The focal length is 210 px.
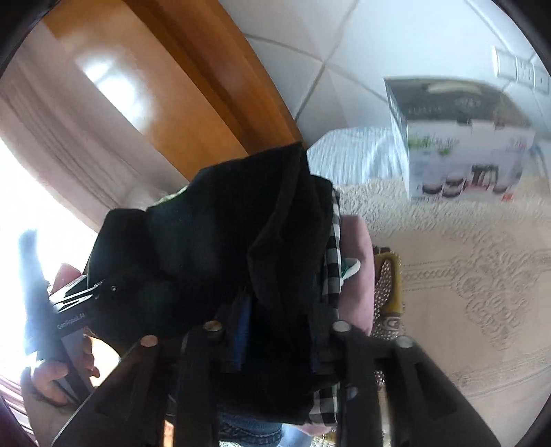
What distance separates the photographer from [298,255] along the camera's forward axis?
107 mm

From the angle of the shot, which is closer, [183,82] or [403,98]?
[403,98]

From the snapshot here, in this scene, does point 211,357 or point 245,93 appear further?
point 245,93

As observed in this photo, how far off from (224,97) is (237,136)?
0.125 meters

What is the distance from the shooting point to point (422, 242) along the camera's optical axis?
0.754 feet

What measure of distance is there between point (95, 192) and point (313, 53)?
3.955 feet

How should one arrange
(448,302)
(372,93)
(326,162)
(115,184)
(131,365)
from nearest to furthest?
(131,365), (448,302), (326,162), (372,93), (115,184)

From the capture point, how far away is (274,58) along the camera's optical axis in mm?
438

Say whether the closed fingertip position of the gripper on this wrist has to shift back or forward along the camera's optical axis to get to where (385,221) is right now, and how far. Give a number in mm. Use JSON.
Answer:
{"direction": "forward", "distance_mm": 143}

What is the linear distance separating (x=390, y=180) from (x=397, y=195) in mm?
31

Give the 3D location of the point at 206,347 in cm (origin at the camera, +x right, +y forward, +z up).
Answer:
(-2.5, 6.7, -4.2)

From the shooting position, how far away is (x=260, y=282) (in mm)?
100

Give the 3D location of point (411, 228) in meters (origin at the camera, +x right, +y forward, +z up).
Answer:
(0.189, 0.246, 0.005)

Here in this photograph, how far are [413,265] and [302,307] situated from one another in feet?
0.673

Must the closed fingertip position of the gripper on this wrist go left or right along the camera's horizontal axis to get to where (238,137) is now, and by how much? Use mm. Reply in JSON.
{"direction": "left", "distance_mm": 104}

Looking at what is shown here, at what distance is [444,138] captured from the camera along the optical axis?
0.149 m

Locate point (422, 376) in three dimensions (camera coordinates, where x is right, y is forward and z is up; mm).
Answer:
(52, 47, -51)

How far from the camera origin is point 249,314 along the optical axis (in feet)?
0.305

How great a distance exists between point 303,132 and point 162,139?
1.522ft

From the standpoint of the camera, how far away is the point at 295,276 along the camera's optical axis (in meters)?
0.103

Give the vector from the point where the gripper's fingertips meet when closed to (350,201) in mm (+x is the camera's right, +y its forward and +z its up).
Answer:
(119, 187, 85)

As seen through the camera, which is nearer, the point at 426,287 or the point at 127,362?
the point at 127,362

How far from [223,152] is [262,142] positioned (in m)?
0.125

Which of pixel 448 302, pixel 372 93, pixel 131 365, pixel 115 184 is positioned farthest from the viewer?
pixel 115 184

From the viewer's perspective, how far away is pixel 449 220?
0.718ft

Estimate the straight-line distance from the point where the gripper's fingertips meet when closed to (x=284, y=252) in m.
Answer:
0.033

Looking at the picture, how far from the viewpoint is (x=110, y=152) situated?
0.895m
